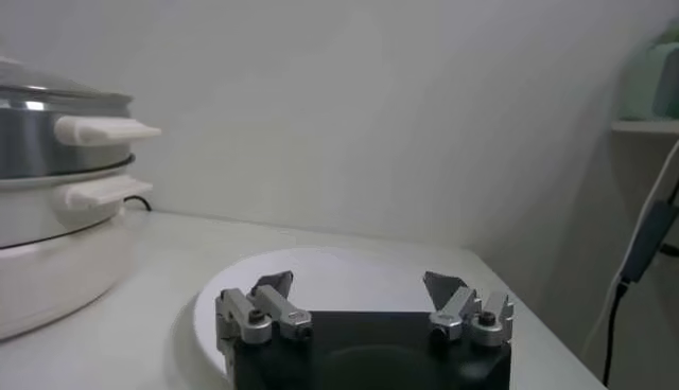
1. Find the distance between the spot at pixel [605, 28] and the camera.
0.621 metres.
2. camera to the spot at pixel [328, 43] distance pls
0.614 metres.
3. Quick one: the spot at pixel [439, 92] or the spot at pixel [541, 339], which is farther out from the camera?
The spot at pixel [439, 92].
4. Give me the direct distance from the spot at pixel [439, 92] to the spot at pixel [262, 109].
0.329 metres.
